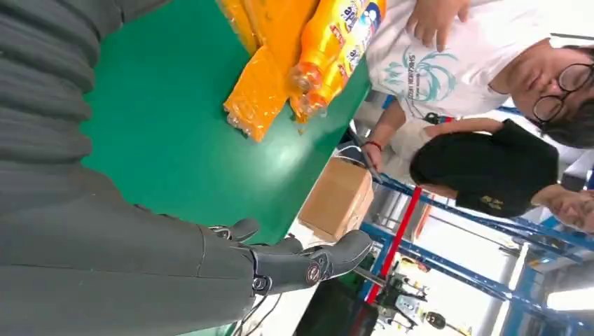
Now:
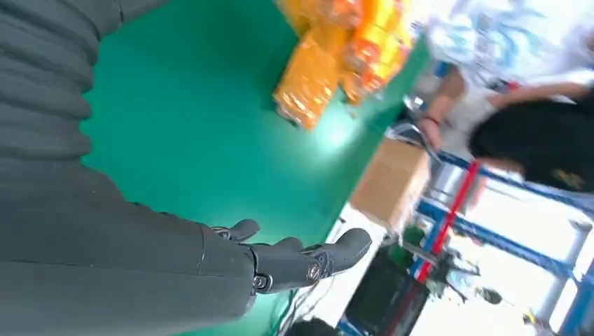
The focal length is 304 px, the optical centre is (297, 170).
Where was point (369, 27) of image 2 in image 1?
[314, 52]
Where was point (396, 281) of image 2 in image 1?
[346, 305]
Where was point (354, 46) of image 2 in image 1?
[300, 68]
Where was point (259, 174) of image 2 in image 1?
[208, 179]
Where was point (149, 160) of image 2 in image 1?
[96, 153]
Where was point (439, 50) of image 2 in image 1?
[377, 81]
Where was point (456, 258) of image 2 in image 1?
[404, 284]
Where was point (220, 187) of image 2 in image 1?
[168, 188]
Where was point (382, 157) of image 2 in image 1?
[329, 175]
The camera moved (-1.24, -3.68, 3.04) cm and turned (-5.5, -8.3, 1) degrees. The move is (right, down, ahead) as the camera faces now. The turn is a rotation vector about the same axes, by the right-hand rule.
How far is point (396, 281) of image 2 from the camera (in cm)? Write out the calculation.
Match in image 1: (346, 305)
Lens distortion: small
Without the rotation = (346, 305) rotated by (5.5, 8.3, -1) degrees = (392, 274)
Shift in y = 274 - 281 = -7 px, too small to triangulate
Estimated depth ~ 192.1 cm
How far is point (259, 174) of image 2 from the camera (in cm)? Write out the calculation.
Match in image 1: (208, 179)
Lens distortion: small
Without the rotation = (208, 179) rotated by (5.5, 8.3, -1) degrees = (254, 151)
Shift in y = 151 - 174 = -23 px
Pixels from centre = 151 - 170 = -19 px
Depth = (focal length * move down - pixels from centre * move ahead) / shift = (304 * (-3.68) - (-19) * 3.04) / (-23) = (-1118.72 - (-57.76)) / (-23) = -1060.96 / (-23) = 46.1 cm
